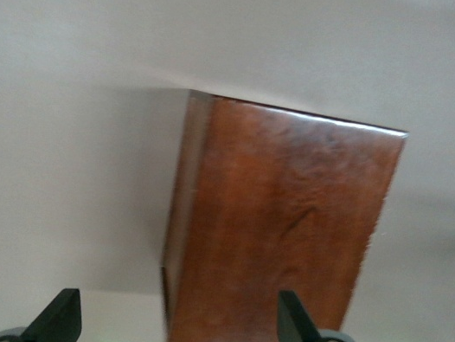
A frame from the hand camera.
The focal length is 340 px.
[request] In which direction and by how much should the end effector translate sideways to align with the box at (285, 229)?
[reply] 0.121 meters right
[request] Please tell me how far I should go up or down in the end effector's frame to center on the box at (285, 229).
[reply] 0.026 meters down
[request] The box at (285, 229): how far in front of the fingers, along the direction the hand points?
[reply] 0.272 meters
